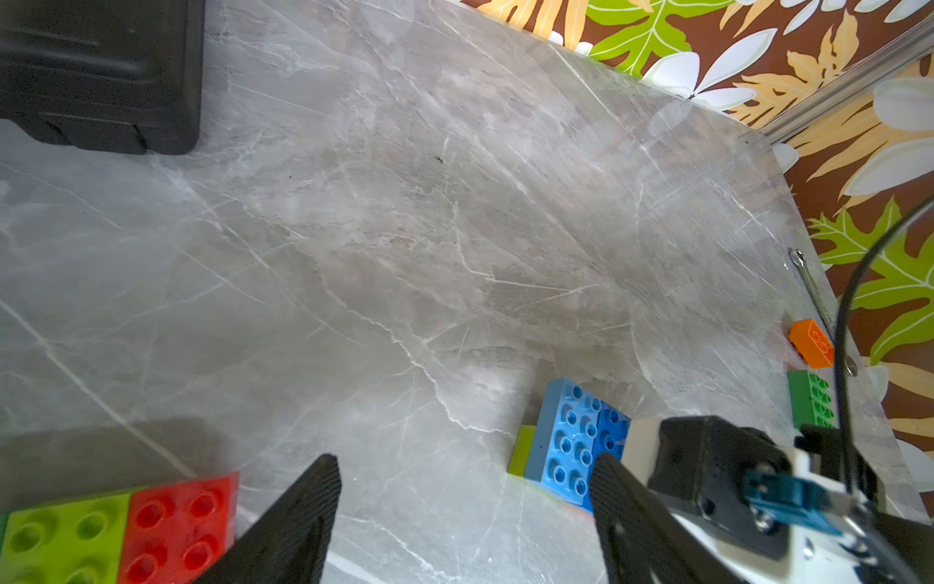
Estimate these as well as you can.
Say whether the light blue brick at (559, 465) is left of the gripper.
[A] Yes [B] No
B
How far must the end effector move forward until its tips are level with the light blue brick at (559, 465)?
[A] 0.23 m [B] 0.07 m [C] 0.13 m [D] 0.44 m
B
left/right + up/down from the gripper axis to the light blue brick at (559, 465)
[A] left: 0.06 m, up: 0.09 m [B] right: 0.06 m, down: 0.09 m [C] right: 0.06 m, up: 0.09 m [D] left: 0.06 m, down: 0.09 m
B
